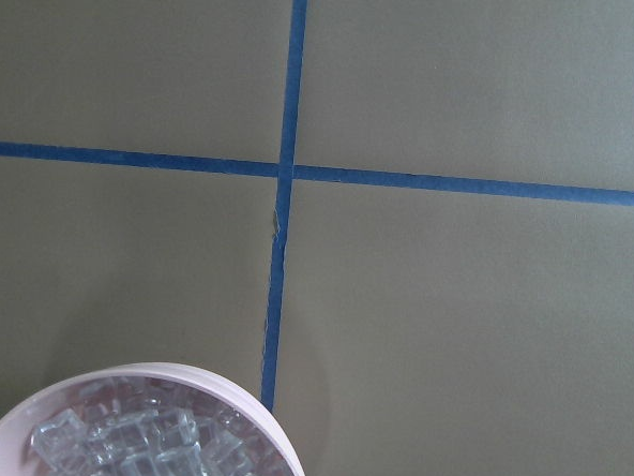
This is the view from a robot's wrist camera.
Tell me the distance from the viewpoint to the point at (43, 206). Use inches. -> 14.1 inches
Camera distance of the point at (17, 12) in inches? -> 13.8 inches
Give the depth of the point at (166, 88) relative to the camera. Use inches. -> 13.8 inches
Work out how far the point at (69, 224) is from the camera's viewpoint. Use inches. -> 14.1 inches
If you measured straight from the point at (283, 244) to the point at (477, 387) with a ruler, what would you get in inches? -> 6.9 inches
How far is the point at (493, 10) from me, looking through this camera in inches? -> 13.5 inches
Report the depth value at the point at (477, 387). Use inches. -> 14.1 inches
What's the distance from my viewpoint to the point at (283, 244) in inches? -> 14.0 inches
